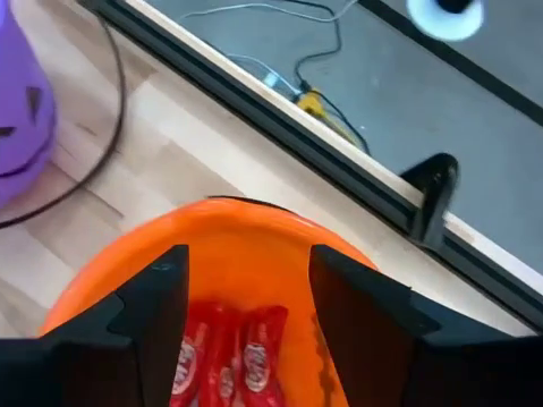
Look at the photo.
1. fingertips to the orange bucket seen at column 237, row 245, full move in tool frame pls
Left by 0.004 m, down by 0.031 m, forward by 0.073 m.
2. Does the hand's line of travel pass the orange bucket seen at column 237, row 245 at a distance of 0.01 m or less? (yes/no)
No.
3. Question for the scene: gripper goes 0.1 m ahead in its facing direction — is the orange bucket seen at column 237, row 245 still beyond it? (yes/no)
No.
